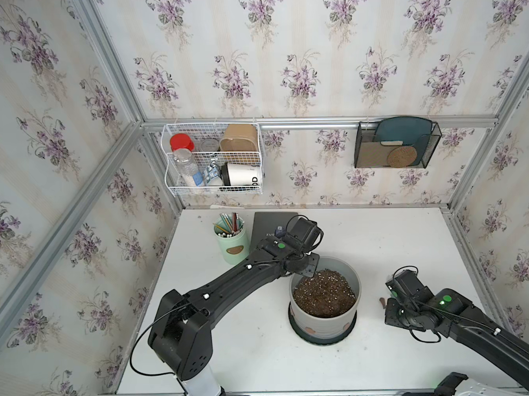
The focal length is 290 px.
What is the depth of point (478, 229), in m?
1.126
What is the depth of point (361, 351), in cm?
85.5
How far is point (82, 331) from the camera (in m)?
0.740
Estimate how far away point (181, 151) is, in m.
0.876
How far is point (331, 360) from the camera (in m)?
0.834
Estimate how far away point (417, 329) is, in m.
0.711
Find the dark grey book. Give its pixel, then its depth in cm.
(263, 223), 111.3 cm
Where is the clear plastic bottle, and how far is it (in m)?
(184, 160), 0.859 m
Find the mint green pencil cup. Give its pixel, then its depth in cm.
(233, 241), 92.5 cm
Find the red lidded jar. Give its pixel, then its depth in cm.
(180, 140), 93.8 cm
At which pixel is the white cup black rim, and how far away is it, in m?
(231, 174), 0.948 m
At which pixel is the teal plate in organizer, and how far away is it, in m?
(414, 132), 0.956 m
